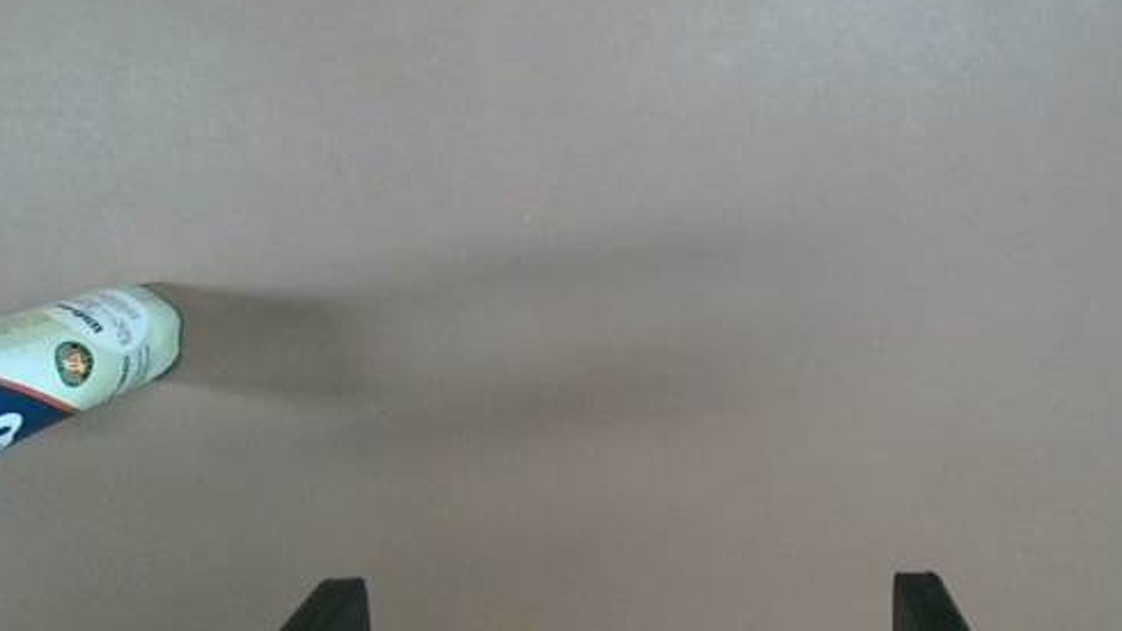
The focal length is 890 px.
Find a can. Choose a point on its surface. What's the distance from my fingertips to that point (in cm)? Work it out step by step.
Where the fingertips would meet: at (632, 590), depth ≈ 16.4 cm
Can: at (30, 368), depth ≈ 49.6 cm
Ahead = object depth - fingertip depth = 49.6 - 16.4 = 33.2 cm
Right of the fingertips ≈ -36.2 cm
Down from the fingertips ≈ -0.3 cm
Distance = sqrt(ahead^2 + right^2 + down^2) = sqrt(33.2^2 + (-36.2)^2 + (-0.3)^2) = 49.1 cm
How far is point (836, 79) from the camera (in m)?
0.60
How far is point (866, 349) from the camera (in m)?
0.63
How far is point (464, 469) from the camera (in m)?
0.66
